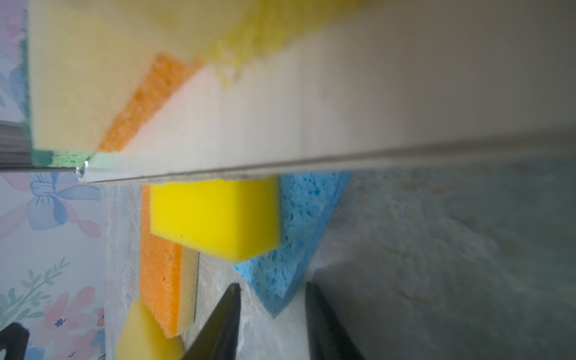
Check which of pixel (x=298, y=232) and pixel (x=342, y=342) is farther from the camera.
Pixel (x=298, y=232).
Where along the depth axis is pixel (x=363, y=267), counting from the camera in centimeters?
About 8.2 cm.
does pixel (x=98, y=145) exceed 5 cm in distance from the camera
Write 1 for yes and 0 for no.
1
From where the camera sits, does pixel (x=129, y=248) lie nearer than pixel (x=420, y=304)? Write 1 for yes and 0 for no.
0
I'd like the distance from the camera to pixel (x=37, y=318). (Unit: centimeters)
About 36.1 cm.
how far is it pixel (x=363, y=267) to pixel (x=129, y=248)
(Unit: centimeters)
About 31.1 cm.
